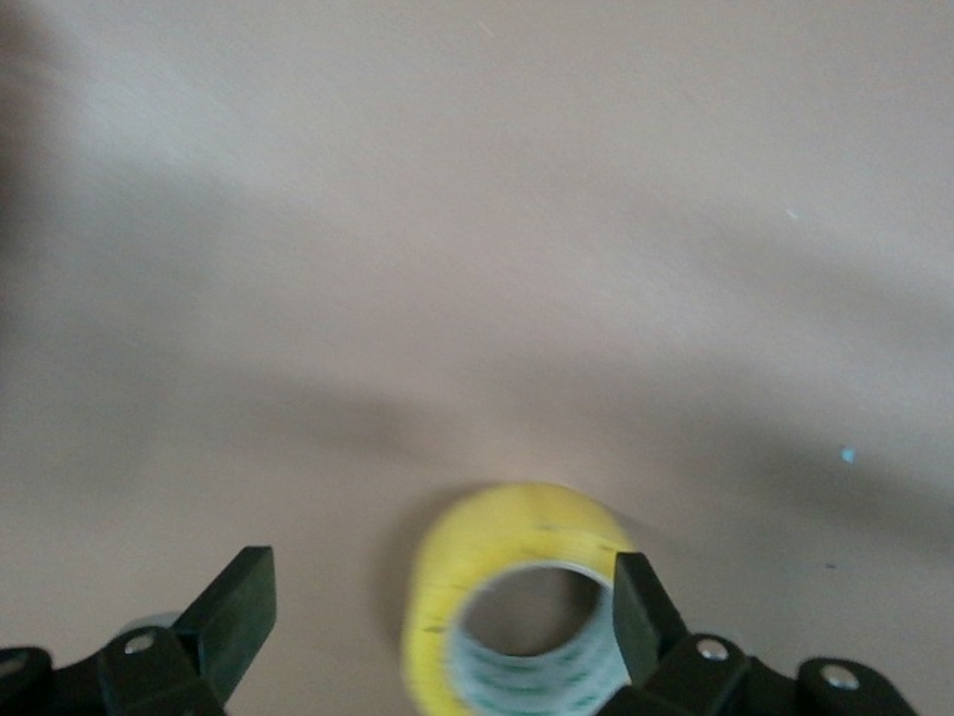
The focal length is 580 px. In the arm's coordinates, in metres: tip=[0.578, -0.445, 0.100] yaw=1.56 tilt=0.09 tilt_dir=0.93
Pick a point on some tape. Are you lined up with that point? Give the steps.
Tape: at (504, 530)
Spot straight below the gripper: (443, 467)
Gap right in the picture ≈ 0.024 m
Gap up in the picture ≈ -0.015 m
Picture right, in the arm's axes = (cos(yaw), sin(yaw)) = (cos(1.56), sin(1.56)) = (0.011, 1.000)
Picture up, in the arm's axes = (-sin(yaw), cos(yaw)) = (-1.000, 0.011)
Move = gap right · picture right + gap up · picture up = 0.024 · (0.011, 1.000) + (-0.015) · (-1.000, 0.011) = (0.015, 0.024) m
Goal = tip + move = (0.578, -0.445) + (0.015, 0.024) = (0.593, -0.421) m
Length of the move = √(0.015² + 0.024²) = 0.028 m
Lined up (within 0.02 m)? 0.028 ≥ 0.02, so no
